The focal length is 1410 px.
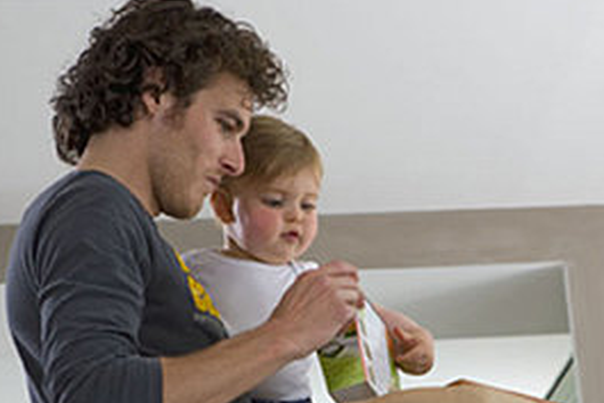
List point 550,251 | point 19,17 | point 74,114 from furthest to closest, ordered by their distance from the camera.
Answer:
point 550,251 > point 19,17 > point 74,114

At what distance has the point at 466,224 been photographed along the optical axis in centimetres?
365

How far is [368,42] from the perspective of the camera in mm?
2930

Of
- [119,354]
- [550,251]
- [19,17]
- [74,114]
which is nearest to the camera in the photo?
[119,354]

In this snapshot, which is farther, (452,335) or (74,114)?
(452,335)

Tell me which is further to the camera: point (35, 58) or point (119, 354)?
point (35, 58)

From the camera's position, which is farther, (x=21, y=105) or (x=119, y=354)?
(x=21, y=105)

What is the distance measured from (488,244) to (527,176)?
0.77ft

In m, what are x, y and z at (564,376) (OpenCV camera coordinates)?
(0.81, 0.54, 4.28)

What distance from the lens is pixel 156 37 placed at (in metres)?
1.56

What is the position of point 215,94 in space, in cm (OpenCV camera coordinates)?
(-9, -12, 155)

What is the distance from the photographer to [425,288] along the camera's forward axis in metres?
3.74

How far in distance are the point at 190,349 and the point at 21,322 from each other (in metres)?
0.16

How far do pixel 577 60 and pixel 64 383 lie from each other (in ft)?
6.51

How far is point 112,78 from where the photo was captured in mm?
1532

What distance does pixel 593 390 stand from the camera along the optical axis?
11.3 ft

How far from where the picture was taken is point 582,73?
302cm

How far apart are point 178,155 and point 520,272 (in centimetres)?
229

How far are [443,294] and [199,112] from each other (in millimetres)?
2327

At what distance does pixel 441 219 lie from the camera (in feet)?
12.0

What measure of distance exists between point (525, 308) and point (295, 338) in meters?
2.67

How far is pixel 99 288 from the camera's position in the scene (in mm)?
1246

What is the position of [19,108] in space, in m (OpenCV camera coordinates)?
(-0.60, -0.20, 3.12)
